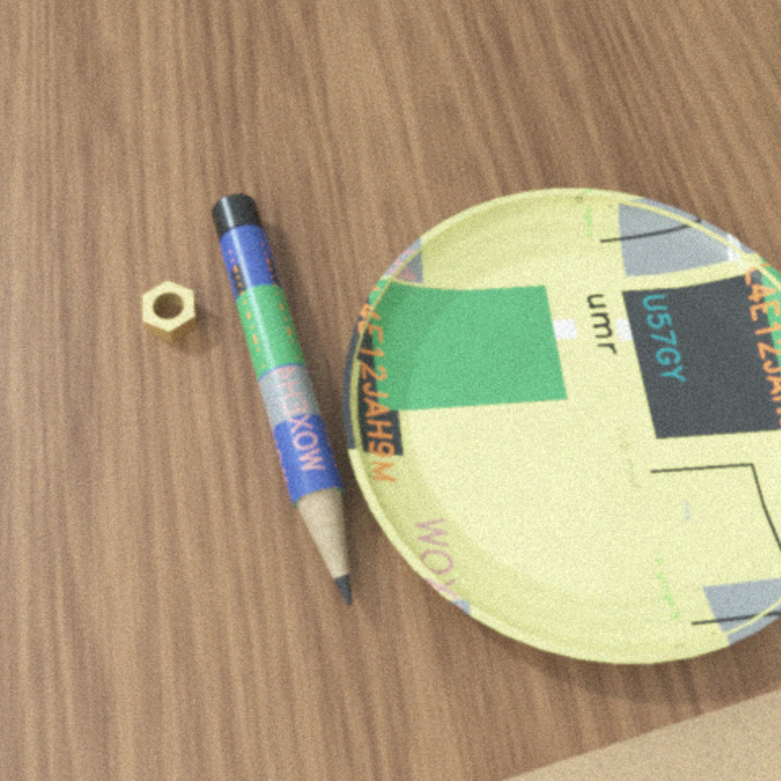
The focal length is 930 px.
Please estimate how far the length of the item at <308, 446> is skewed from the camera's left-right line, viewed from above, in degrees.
73°

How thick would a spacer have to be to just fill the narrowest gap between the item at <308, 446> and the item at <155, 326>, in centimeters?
1.2 cm

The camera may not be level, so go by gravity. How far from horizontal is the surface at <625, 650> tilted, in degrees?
42°

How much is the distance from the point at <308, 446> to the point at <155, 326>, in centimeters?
6.6 cm

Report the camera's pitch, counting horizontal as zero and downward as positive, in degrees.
65°

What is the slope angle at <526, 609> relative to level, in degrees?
25°

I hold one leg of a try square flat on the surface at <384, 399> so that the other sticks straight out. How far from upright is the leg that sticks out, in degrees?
22°

